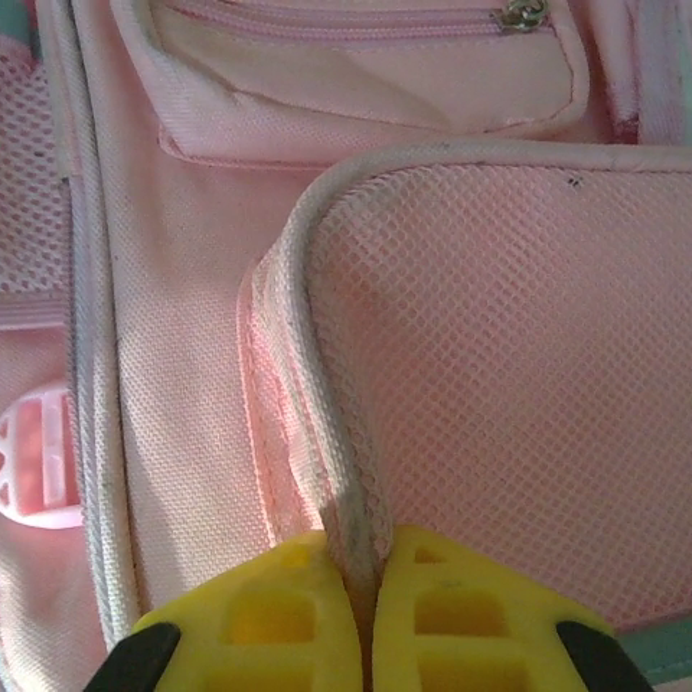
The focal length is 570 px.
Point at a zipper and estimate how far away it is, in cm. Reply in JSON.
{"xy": [329, 28], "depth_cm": 14.4}
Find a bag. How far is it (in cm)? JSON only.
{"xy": [515, 330], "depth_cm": 10.6}
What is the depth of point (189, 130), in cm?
13.5
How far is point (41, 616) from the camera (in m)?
0.130
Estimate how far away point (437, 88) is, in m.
0.147
